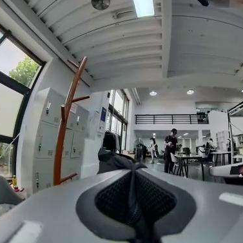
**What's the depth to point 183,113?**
254 inches.

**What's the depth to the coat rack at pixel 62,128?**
16 inches.

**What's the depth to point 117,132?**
217 inches.

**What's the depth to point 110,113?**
183 inches.

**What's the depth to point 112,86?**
92 inches.

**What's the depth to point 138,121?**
289 inches.

